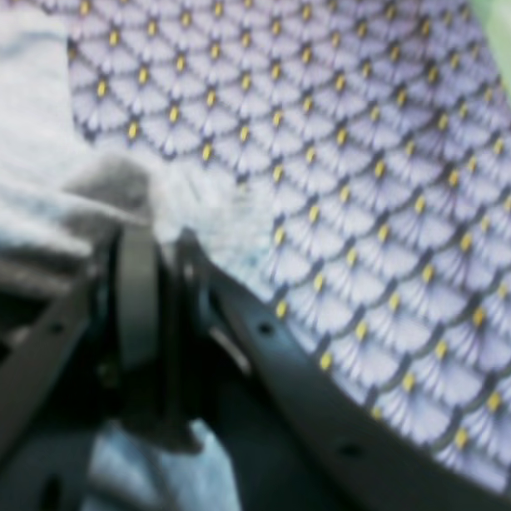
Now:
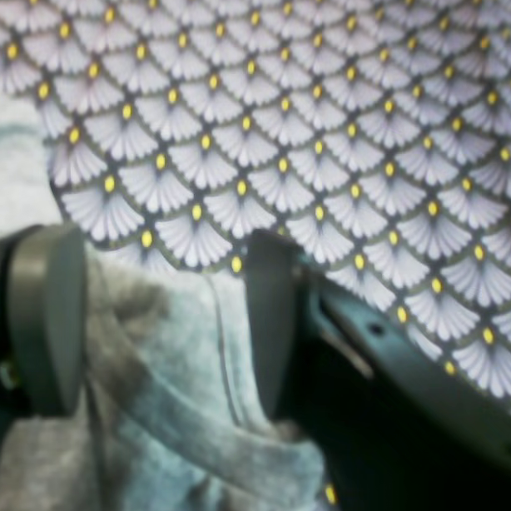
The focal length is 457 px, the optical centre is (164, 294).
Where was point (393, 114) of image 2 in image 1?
[343, 91]
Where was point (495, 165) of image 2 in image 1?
[433, 133]
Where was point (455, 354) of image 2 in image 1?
[396, 290]
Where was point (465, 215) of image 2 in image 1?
[407, 175]
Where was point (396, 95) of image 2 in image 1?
[346, 75]
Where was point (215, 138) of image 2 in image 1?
[184, 113]
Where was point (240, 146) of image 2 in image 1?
[205, 120]
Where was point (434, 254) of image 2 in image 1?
[379, 208]
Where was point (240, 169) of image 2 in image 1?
[206, 139]
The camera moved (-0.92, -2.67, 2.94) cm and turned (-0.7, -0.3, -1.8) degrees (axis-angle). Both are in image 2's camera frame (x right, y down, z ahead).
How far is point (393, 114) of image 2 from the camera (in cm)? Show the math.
Same point in image 1: (343, 91)
Lens distortion: small
With the camera's turn undone = (343, 91) rotated by (0.7, 0.3, 1.8) degrees = (353, 90)
Disparity in x = 353 - 393 = -40 px
Pixels from centre = 353 - 164 = 189 px
Depth = (focal length · move right - pixels from centre · move ahead) / disparity = (457 · (-0.92) - 189 · 2.94) / (-40) = (-420.44 - 555.66) / (-40) = -976.1 / (-40) = 24.4 cm
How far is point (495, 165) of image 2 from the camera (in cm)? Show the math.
Same point in image 1: (433, 133)
Lens distortion: small
With the camera's turn undone = (433, 133) rotated by (0.7, 0.3, 1.8) degrees = (442, 135)
Disparity in x = 442 - 495 = -53 px
Pixels from centre = 442 - 164 = 278 px
Depth = (focal length · move right - pixels from centre · move ahead) / disparity = (457 · (-0.92) - 278 · 2.94) / (-53) = (-420.44 - 817.32) / (-53) = -1237.76 / (-53) = 23.4 cm
